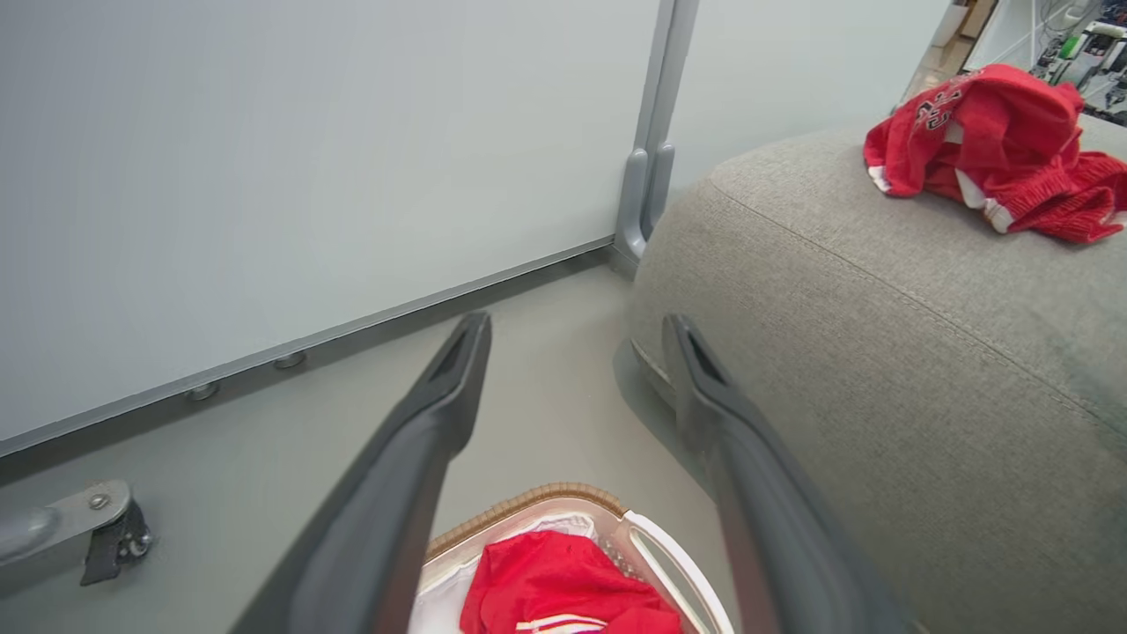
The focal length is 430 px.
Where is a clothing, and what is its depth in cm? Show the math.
Location: (975, 143)
Edges: (984, 215), (1027, 74)
Size in the image = sqrt((1027 - 984)^2 + (215 - 74)^2) = 147 px
Physical size: about 9.8 cm
Depth = focal length * physical size / size in the image = 430 * 9.8 / 147 = 28.7 cm
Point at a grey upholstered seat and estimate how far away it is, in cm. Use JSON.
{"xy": [917, 333], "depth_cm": 29.2}
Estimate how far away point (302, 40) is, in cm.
36.3
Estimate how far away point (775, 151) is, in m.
0.443
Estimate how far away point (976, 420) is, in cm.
26.6
